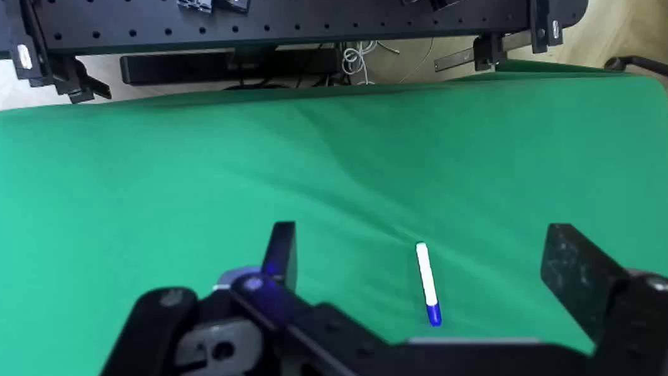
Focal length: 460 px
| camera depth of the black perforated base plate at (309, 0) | 520 mm |
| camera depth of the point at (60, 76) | 485 mm |
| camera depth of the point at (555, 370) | 88 mm |
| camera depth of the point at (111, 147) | 559 mm |
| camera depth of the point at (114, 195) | 566 mm |
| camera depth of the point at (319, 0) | 523 mm |
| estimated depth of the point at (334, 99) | 623 mm |
